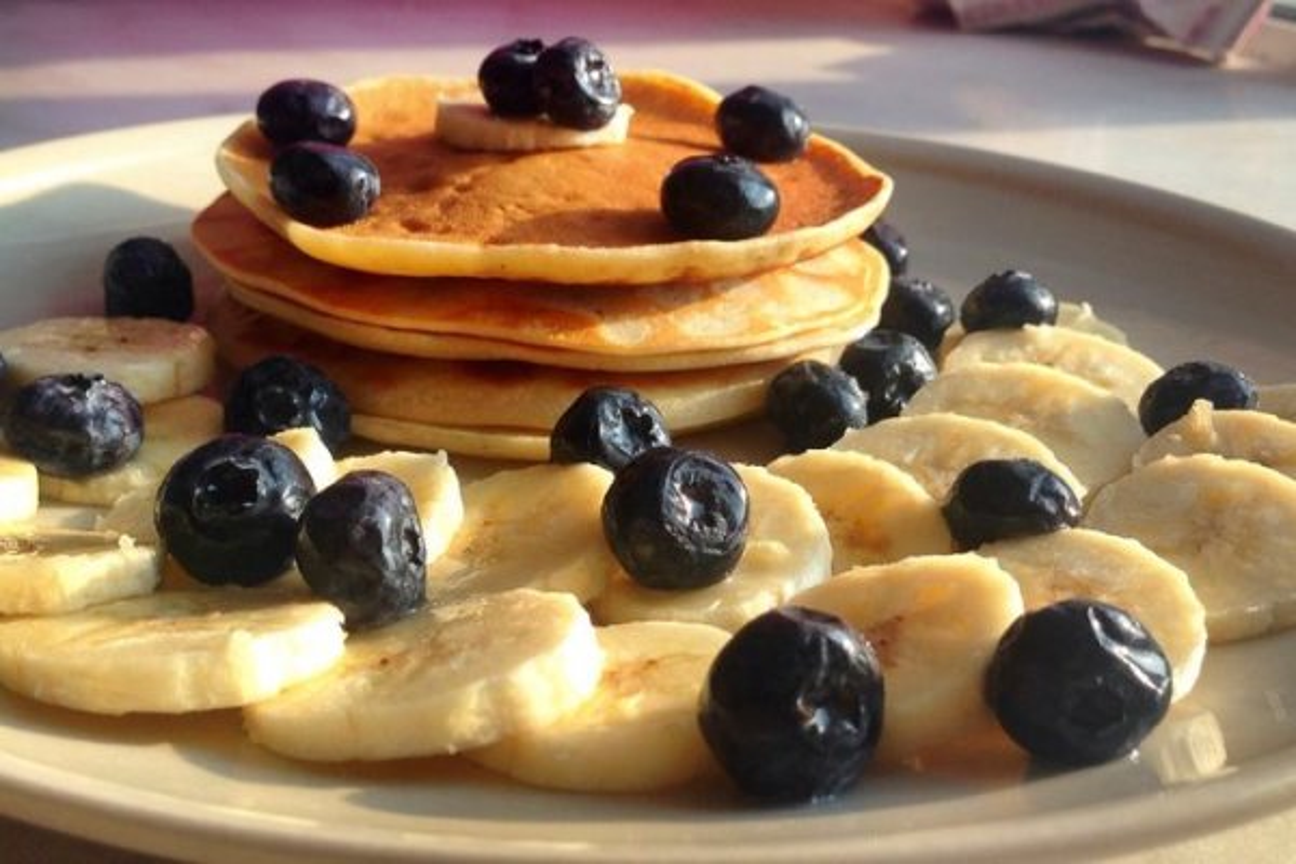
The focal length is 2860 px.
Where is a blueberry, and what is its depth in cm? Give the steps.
Pixel: (793, 705)
Endpoints: (776, 800), (811, 610)
Span in the image = √((811 - 776)² + (800 - 610)²) = 193 px
True span ≈ 1.7 cm
Depth = focal length × true span / span in the image = 2860 × 1.7 / 193 = 25.2 cm
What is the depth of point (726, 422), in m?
0.336
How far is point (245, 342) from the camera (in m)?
0.347
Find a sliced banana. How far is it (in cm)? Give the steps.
Pixel: (439, 681)
Endpoints: (249, 733), (595, 638)
Span in the image = √((595 - 249)² + (733 - 638)²) = 359 px
True span ≈ 3.2 cm
Depth = focal length × true span / span in the image = 2860 × 3.2 / 359 = 25.5 cm
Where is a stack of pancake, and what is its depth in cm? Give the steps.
Pixel: (536, 275)
Endpoints: (225, 275), (886, 275)
Span in the image = 886 - 225 = 661 px
True span ≈ 7.7 cm
Depth = focal length × true span / span in the image = 2860 × 7.7 / 661 = 33.3 cm
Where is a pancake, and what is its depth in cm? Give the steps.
Pixel: (549, 307)
Endpoints: (199, 249), (873, 320)
Span in the image = √((873 - 199)² + (320 - 249)²) = 678 px
True span ≈ 7.8 cm
Depth = focal length × true span / span in the image = 2860 × 7.8 / 678 = 32.9 cm
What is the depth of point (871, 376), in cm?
34.1
